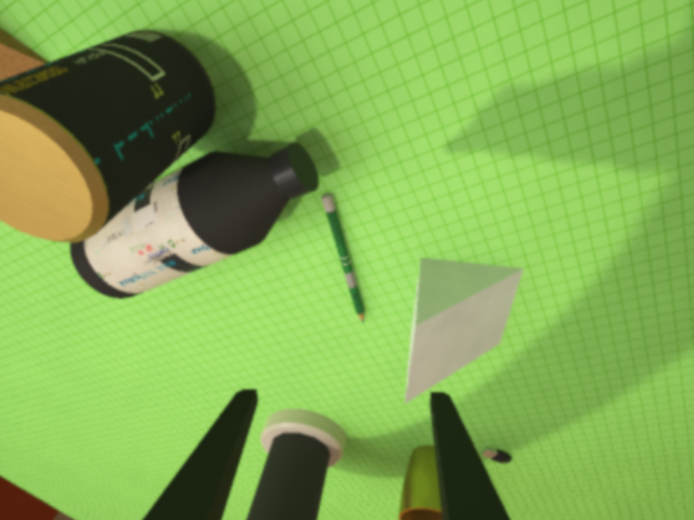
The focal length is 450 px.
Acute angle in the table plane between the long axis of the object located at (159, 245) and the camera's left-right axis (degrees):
30
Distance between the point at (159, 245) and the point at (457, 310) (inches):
7.5
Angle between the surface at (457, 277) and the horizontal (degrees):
90
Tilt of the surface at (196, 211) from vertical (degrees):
68
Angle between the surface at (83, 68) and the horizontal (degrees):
90
